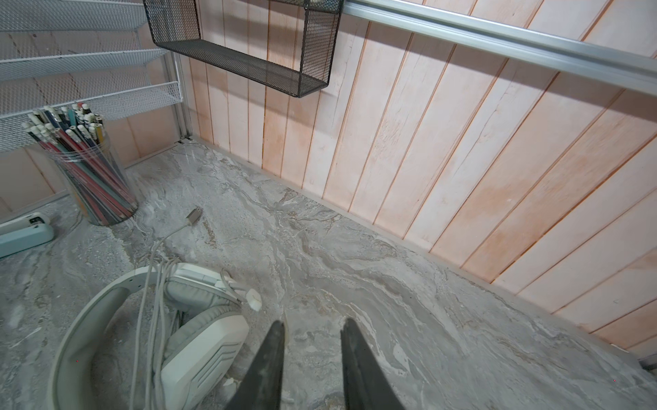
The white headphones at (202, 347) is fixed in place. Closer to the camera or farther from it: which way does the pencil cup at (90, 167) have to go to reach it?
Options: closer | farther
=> closer
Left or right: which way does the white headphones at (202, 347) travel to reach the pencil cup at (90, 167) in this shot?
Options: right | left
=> left
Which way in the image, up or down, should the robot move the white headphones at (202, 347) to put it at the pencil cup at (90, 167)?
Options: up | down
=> up
